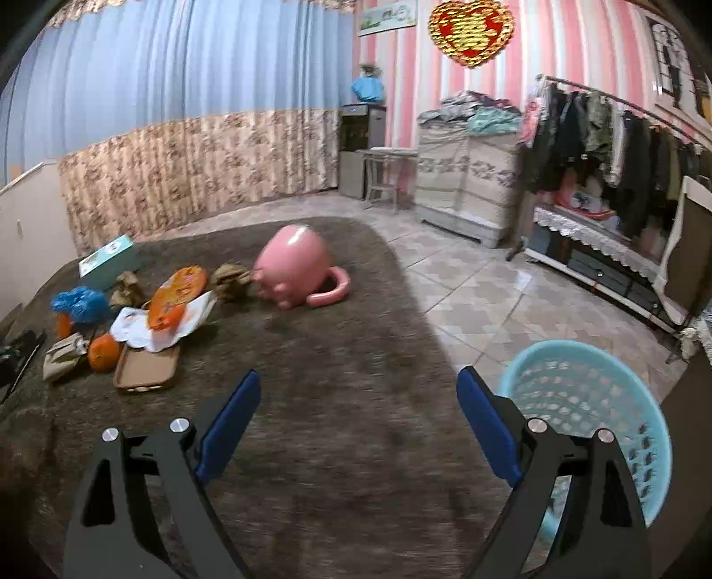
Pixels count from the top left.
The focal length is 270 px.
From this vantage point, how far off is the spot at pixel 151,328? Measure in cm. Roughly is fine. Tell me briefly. In this image, the depth of the spot at pixel 151,328 is roughly 21 cm.
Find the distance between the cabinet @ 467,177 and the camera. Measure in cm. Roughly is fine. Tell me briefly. The distance from the camera to the cabinet @ 467,177 is 169 cm.
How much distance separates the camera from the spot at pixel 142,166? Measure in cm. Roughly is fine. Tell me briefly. The spot at pixel 142,166 lies at roughly 152 cm from the camera.
